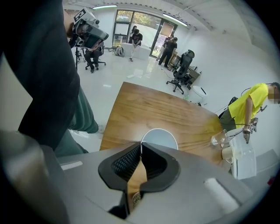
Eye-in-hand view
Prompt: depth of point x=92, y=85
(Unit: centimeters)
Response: Approximately 120.3cm.

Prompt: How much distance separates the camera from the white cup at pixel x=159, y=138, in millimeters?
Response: It's about 124mm away.

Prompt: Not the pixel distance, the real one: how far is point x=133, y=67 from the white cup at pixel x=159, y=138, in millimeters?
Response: Close to 2563mm.

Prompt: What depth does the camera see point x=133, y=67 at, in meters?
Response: Estimated at 2.115m.

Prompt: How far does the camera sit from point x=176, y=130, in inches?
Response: About 9.7in.

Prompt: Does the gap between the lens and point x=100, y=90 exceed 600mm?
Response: yes

